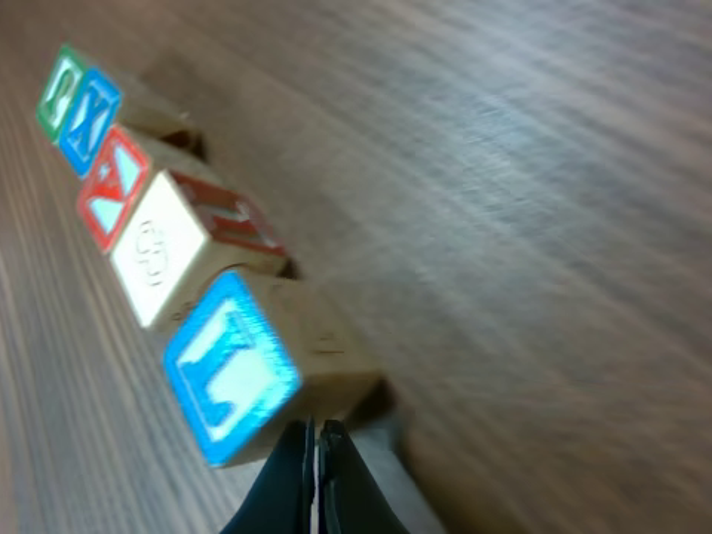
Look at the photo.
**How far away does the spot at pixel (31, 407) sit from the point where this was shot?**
20.6 cm

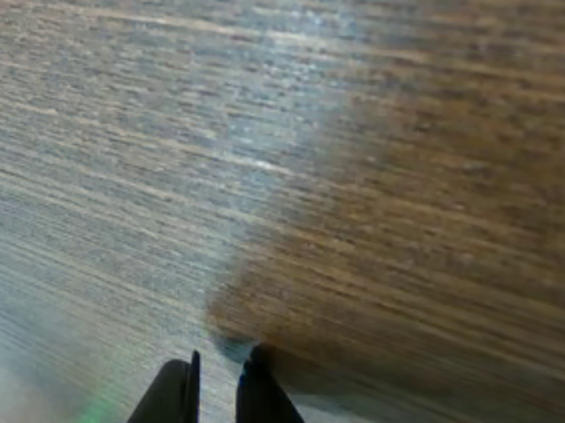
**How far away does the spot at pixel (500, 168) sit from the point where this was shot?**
4.9 cm

